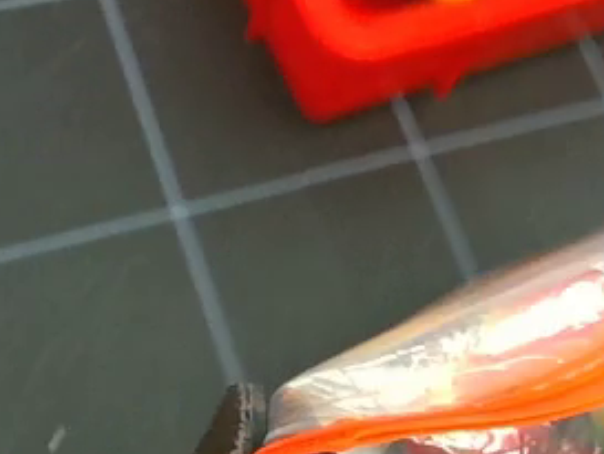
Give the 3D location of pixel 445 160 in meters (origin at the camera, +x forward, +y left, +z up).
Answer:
(0.382, -0.062, 0.028)

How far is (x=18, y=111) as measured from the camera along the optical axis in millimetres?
348

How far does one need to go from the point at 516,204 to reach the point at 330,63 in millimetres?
121

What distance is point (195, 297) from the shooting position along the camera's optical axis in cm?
33.3

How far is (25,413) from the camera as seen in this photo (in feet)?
0.992

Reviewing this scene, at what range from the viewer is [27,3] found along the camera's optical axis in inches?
14.51

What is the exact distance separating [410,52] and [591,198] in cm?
13.3

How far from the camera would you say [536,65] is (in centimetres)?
41.3

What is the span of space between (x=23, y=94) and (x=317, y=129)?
0.121 metres

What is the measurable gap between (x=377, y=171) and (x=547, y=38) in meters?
0.099

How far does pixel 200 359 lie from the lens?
12.75 inches

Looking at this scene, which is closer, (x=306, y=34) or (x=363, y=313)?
(x=306, y=34)

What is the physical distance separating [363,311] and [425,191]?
62 mm

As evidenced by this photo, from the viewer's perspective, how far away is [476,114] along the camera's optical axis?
39.5cm

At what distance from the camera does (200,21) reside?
38.3cm

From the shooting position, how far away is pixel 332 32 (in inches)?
11.78

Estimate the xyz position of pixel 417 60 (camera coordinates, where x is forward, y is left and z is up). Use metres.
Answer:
(0.348, -0.045, 0.064)

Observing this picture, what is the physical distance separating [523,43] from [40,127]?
0.206m

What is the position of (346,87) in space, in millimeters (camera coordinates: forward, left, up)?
(353, -17, 55)
